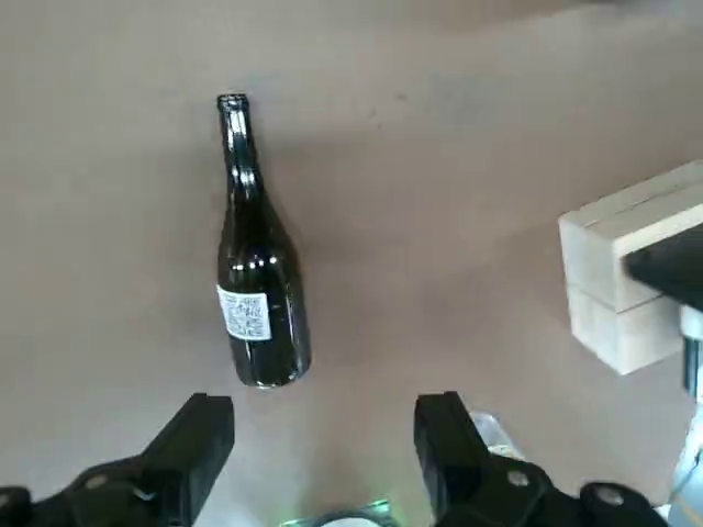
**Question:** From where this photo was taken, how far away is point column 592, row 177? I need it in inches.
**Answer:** Around 20.9 in.

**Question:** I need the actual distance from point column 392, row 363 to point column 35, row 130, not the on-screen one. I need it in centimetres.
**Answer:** Around 46.9 cm.

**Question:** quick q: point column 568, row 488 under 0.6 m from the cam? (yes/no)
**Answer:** No.

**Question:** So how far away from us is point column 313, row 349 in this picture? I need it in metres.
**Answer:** Around 0.539 m.

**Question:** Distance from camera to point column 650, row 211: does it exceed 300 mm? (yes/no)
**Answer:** Yes.

